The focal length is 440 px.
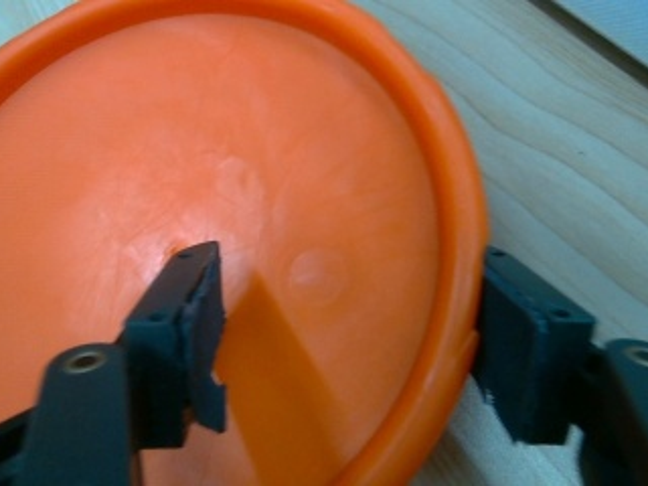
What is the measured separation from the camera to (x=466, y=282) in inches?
3.37

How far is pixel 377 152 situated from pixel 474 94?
0.174 feet

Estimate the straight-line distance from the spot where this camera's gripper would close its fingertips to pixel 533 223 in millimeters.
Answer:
55

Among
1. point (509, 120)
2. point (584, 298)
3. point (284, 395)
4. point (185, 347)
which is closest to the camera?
point (185, 347)

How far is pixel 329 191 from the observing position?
4.01 inches

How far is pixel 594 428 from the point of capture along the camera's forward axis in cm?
6.6

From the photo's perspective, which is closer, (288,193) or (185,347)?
(185,347)

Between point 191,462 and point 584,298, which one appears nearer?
point 191,462

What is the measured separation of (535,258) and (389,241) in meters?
0.045

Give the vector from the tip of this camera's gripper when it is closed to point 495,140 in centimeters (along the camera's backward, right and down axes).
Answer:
(-1.8, 4.7, -3.6)

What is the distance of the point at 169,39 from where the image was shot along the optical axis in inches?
5.15

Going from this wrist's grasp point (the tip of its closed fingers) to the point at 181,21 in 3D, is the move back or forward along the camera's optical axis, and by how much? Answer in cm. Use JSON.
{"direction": "forward", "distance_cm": 2.1}

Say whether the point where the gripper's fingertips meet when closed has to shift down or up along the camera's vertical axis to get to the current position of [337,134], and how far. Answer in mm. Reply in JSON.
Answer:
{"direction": "up", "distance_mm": 33}

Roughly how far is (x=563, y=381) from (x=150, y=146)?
0.106 m

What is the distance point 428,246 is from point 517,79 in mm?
76

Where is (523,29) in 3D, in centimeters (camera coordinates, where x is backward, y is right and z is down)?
(-14.5, 6.4, -6.9)

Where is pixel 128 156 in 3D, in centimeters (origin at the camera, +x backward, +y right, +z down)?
(-11.5, -5.2, -2.3)

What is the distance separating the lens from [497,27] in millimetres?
146

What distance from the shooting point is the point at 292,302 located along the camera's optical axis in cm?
9.4

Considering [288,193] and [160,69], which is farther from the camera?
[160,69]

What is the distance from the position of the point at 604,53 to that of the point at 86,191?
15.8 cm

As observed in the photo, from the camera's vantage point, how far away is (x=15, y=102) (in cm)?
12.8

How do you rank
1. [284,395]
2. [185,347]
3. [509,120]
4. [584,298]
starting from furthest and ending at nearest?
[509,120] > [584,298] > [284,395] > [185,347]

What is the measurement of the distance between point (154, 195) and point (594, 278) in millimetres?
112

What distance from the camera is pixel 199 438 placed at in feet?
0.283

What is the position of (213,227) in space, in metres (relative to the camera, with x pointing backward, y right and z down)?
(-0.102, -0.026, -0.004)

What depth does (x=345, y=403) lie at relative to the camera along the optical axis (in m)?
0.087
